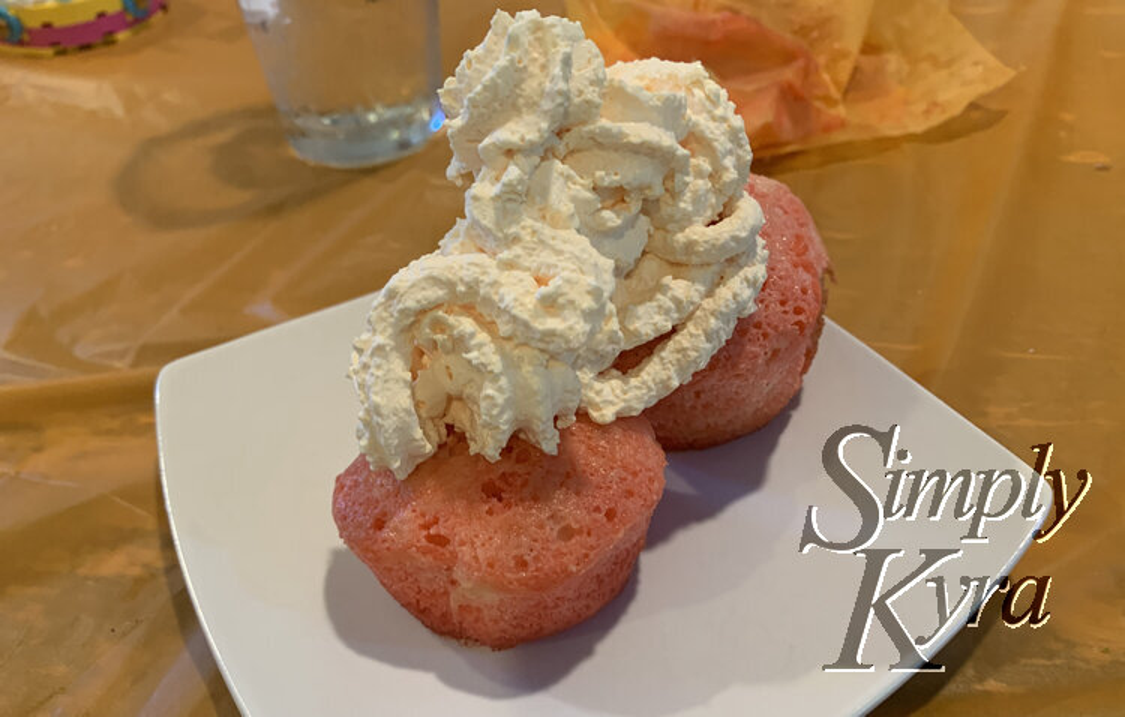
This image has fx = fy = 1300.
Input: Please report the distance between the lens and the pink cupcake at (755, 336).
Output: 0.294 meters
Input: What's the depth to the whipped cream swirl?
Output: 0.251 meters
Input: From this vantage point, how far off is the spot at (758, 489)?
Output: 0.298 meters
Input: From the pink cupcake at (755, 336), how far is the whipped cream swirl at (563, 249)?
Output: 0.063 meters
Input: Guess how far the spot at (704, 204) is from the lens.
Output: 0.278 meters
